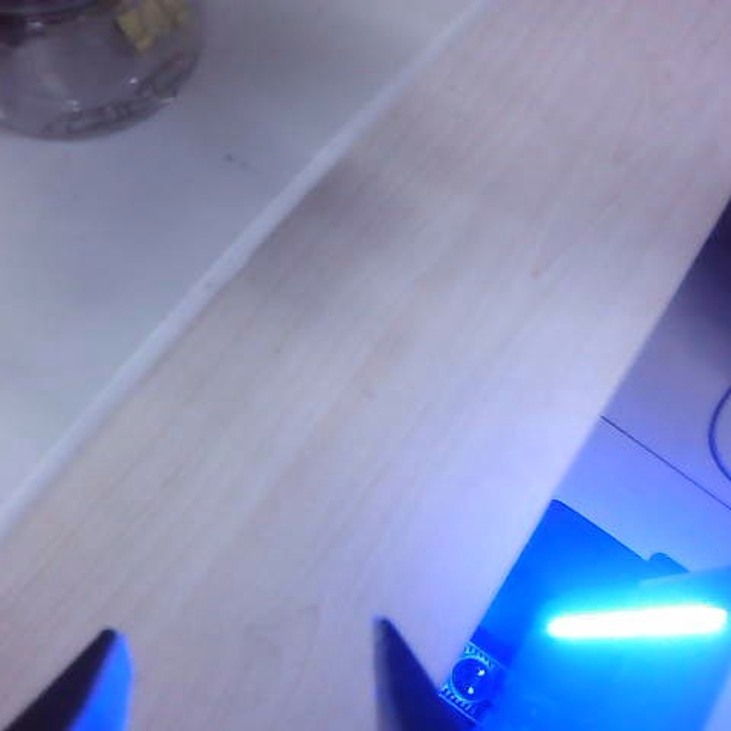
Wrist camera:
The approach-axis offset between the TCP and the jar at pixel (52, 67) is 18.9 centimeters.
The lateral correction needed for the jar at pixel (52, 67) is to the left.
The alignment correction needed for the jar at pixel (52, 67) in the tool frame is 8.2 centimeters to the left and 5.4 centimeters up.
